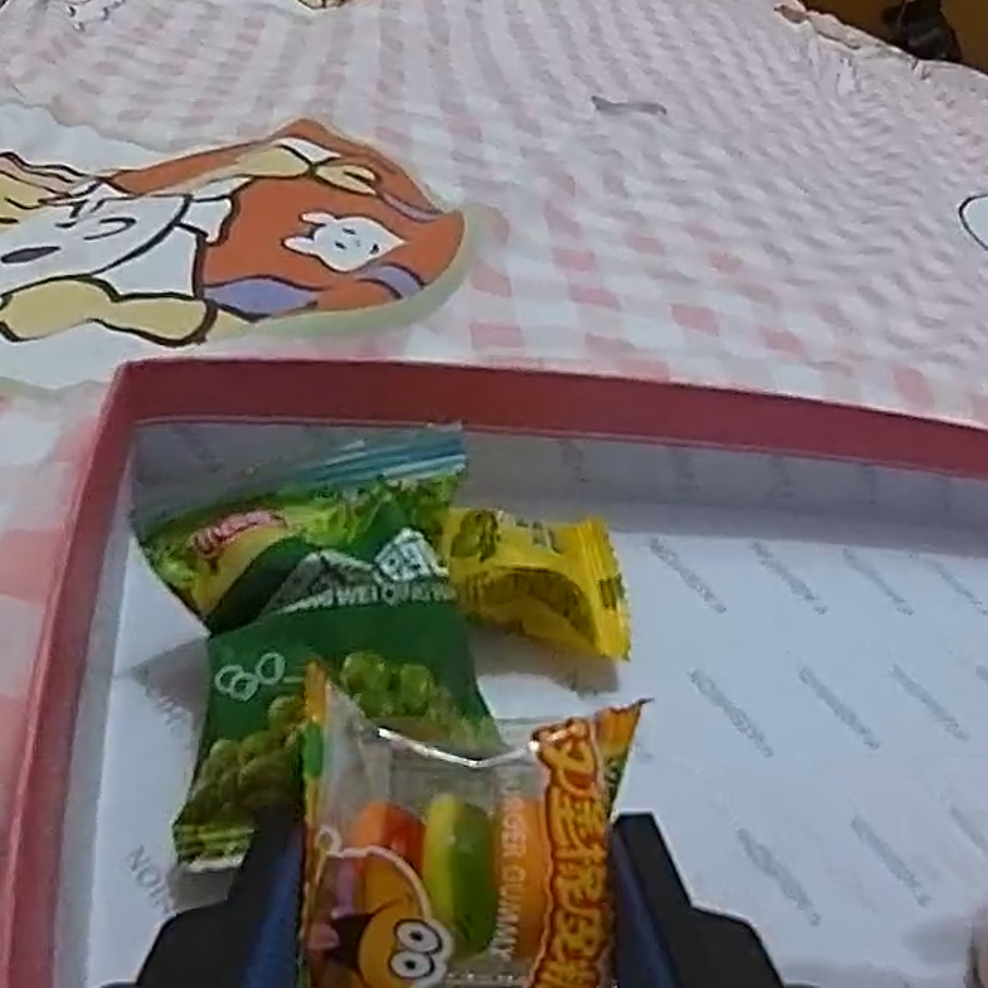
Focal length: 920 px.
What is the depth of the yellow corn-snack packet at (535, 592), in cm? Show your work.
True size ≈ 2.1 cm
Edges: (531, 635), (542, 522)
Apparent size = √((542 - 531)² + (635 - 522)²) = 114 px
Depth = focal length · true size / apparent size = 920 · 2.1 / 114 = 16.9 cm
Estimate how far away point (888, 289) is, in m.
0.389
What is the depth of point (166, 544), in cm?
14.9
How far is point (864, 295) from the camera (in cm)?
37.4
